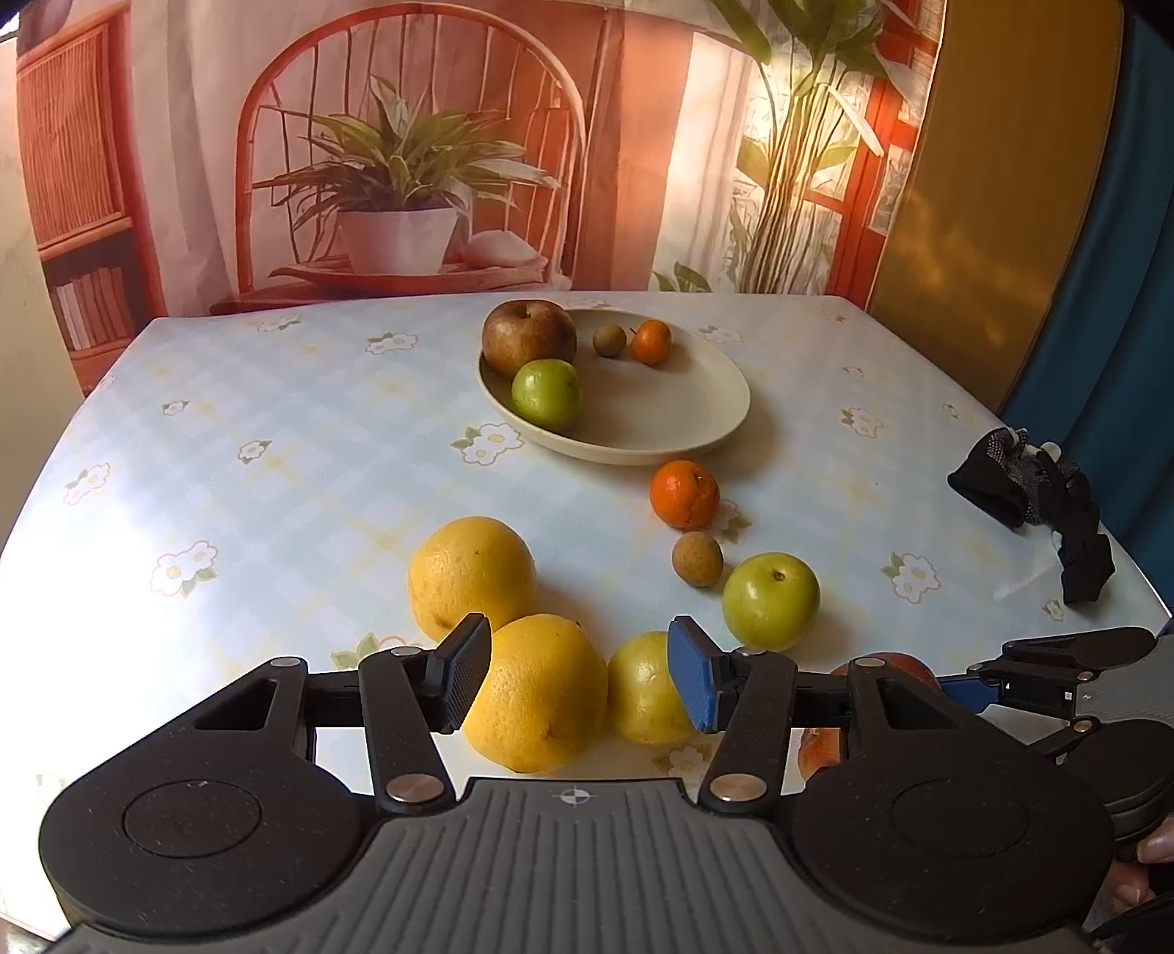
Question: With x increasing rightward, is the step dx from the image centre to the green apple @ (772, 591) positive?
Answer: yes

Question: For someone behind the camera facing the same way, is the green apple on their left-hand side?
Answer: no

